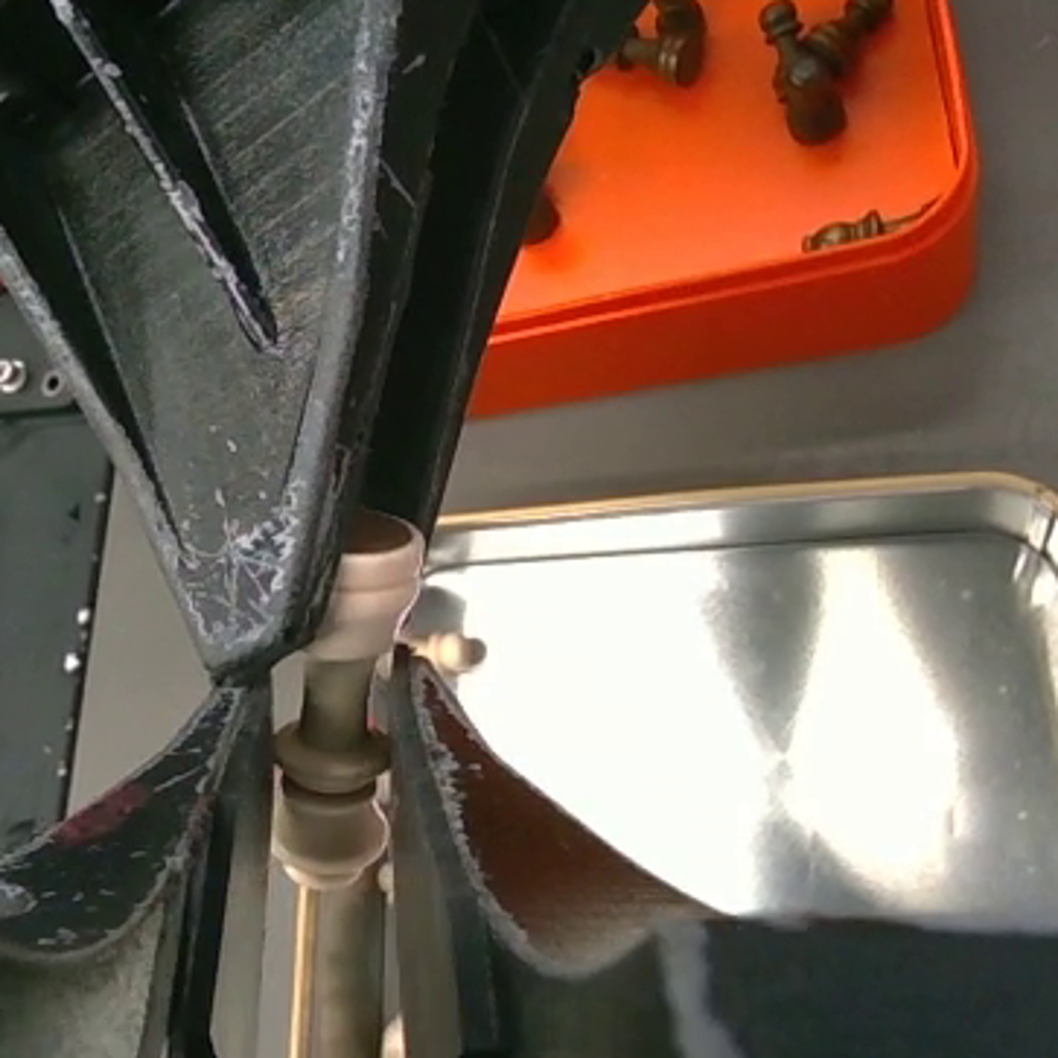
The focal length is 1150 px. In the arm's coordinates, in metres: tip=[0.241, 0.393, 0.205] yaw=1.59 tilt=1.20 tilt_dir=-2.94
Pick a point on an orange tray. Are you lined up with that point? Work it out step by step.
Orange tray: at (628, 298)
Going straight down, the gripper lands at: (335, 683)
Gap right in the picture: about 0.018 m
Gap up in the picture: about 0.116 m
Picture right, in the arm's axes = (cos(yaw), sin(yaw)) = (cos(1.59), sin(1.59)) = (-0.019, 1.000)
Picture up, in the arm's axes = (-sin(yaw), cos(yaw)) = (-1.000, -0.019)
Move = gap right * picture right + gap up * picture up = 0.018 * (-0.019, 1.000) + 0.116 * (-1.000, -0.019) = (-0.116, 0.016) m
Goal = tip + move = (0.241, 0.393) + (-0.116, 0.016) = (0.125, 0.409) m
Length of the move = sqrt((-0.116)^2 + 0.016^2) = 0.117 m
Lined up (within 0.02 m)? 0.117 >= 0.02, so no
